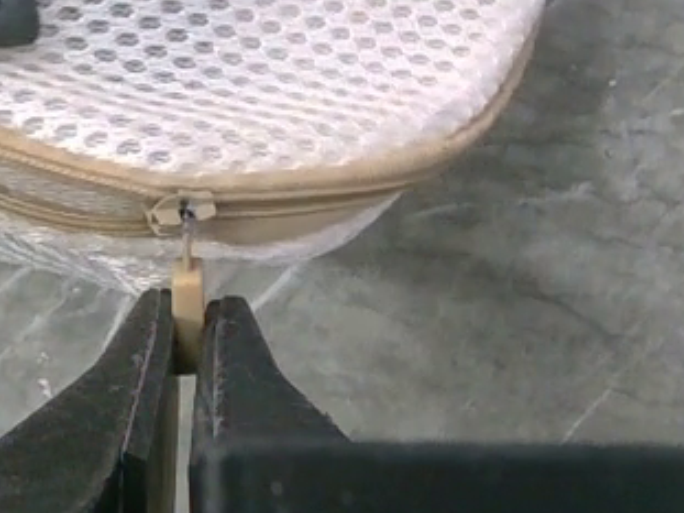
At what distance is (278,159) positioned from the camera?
0.14 m

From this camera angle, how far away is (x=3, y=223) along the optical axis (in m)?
0.14

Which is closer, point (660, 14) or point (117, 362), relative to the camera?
point (117, 362)

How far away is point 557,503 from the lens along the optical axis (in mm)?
34

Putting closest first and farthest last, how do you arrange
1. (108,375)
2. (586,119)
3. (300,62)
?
(108,375), (300,62), (586,119)

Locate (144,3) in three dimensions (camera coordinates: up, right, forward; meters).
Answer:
(0.038, -0.030, 0.140)

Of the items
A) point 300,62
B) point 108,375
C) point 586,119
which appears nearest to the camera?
point 108,375

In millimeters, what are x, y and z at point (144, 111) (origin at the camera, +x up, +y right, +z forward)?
(21, -28, 133)

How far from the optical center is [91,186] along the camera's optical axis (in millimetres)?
131

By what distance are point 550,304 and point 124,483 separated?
0.18 metres

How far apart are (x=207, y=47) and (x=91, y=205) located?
30 millimetres

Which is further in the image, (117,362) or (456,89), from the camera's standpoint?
(456,89)

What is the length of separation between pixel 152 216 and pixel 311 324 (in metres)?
0.12

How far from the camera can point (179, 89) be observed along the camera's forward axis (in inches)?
5.40

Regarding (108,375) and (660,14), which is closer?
(108,375)

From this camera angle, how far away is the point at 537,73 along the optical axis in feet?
0.82

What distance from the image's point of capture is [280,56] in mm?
145

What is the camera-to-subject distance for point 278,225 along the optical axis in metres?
0.14

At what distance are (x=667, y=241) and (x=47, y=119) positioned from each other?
0.16 m

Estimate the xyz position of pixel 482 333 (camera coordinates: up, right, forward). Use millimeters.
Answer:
(-18, 33, 240)

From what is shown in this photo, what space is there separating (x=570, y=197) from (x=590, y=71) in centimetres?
3.4

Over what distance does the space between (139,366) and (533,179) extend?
160 mm

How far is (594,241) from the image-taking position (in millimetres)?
242
